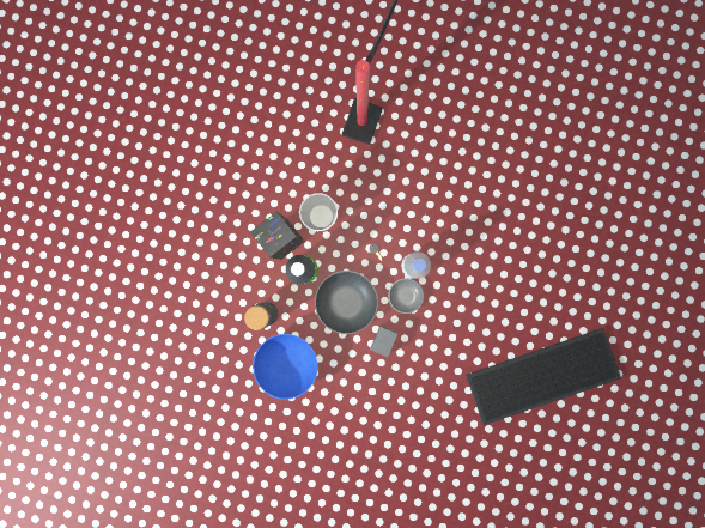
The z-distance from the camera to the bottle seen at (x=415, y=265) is 1.30 meters.
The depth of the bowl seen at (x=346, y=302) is 1.44 meters.
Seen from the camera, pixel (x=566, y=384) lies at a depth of 1.41 meters.
